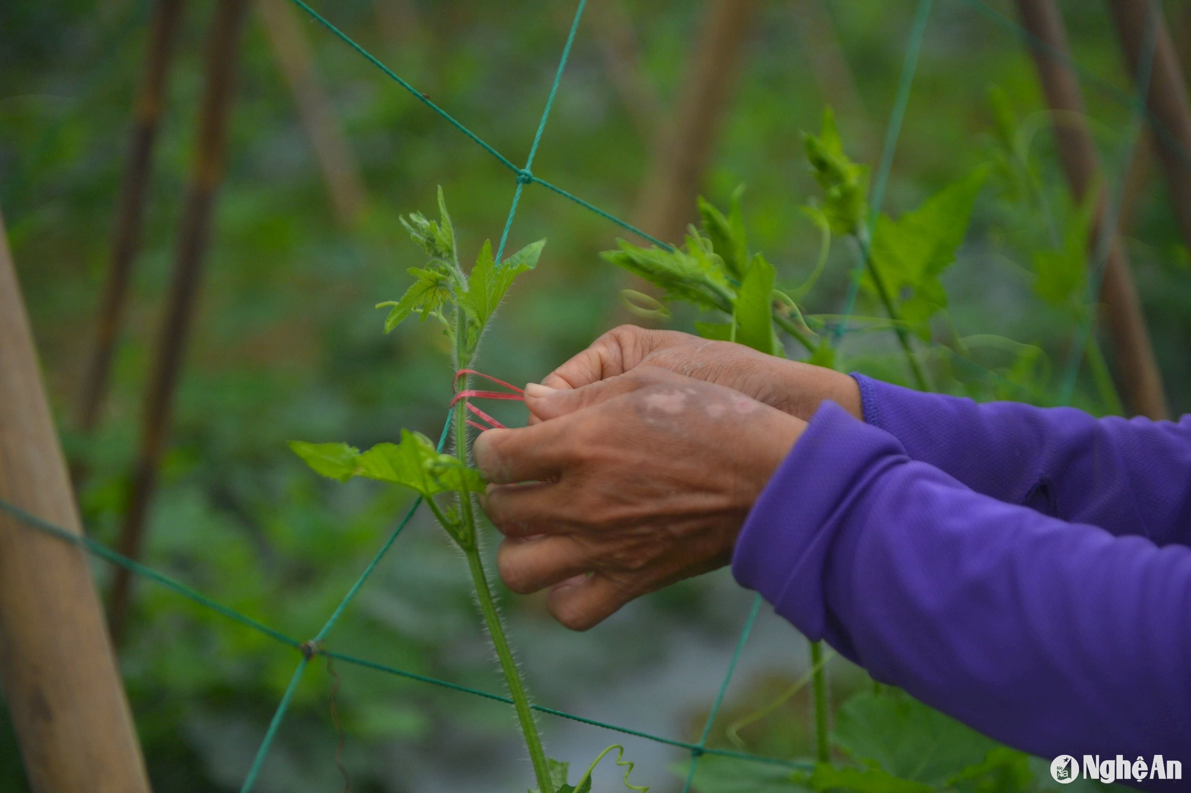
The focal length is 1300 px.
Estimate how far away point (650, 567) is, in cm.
52.2
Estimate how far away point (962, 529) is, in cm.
47.7
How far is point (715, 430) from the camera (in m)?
0.501
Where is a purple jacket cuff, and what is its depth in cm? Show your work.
Pixel: (809, 513)
Edges: (771, 601), (852, 416)
Span in the image = sqrt((852 - 771)**2 + (601 - 416)**2) = 202 px
True span ~ 7.6 cm
Depth = focal length * true span / span in the image = 1300 * 7.6 / 202 = 48.9 cm
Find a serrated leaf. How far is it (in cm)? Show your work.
Pixel: (394, 463)
Edges: (289, 447), (482, 475)
Span in the image = sqrt((482 - 289)**2 + (475 - 447)**2) = 195 px
True span ~ 7.5 cm
Depth = focal length * true span / span in the image = 1300 * 7.5 / 195 = 50.0 cm
